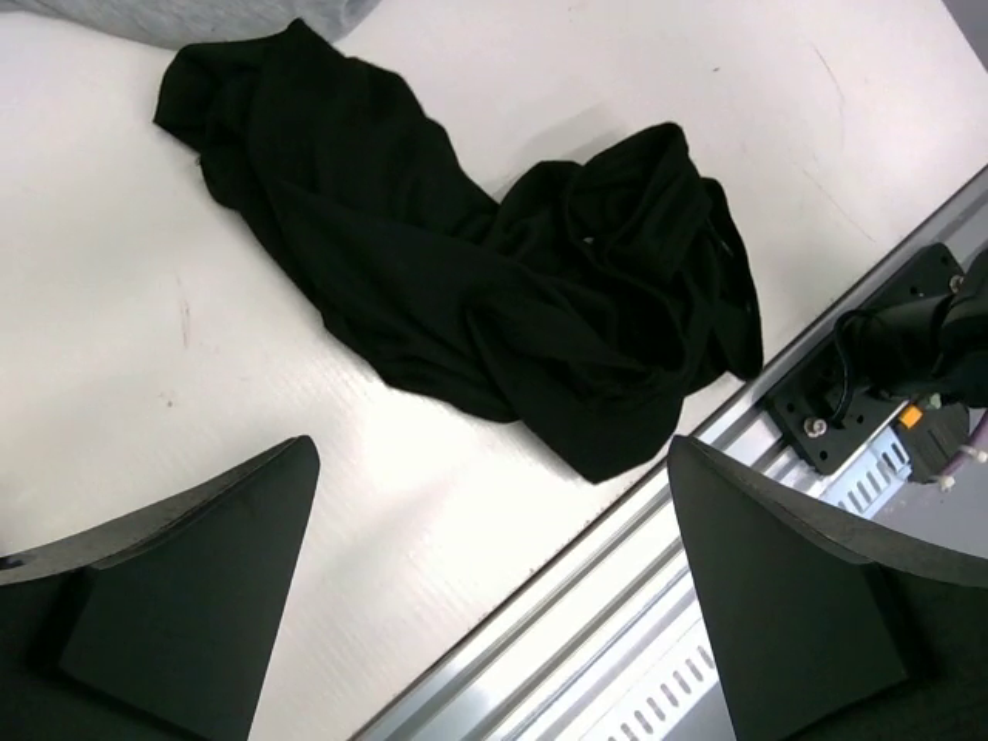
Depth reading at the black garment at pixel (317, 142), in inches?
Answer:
approx. 11.4 inches
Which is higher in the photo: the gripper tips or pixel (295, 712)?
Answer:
the gripper tips
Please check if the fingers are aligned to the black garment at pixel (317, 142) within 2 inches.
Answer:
no
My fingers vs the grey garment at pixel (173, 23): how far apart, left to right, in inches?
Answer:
7.0 inches left
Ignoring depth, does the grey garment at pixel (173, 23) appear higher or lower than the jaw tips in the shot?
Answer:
higher
